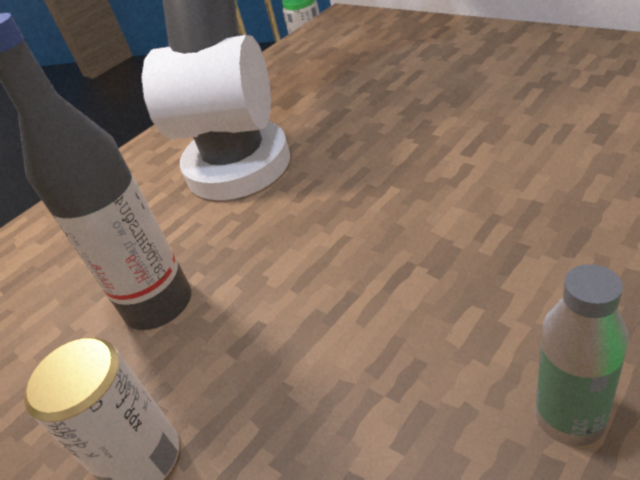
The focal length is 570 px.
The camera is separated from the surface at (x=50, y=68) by 361.0 cm.
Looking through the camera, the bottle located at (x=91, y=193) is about 46.0 cm away.
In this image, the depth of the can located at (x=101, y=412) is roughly 37.2 cm.
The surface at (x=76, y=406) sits 36.2 cm from the camera.
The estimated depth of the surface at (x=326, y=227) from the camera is 62.8 cm.
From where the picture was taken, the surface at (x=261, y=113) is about 67.4 cm away.
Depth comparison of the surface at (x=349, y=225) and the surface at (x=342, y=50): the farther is the surface at (x=342, y=50).
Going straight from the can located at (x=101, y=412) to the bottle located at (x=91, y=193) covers 18.0 cm.
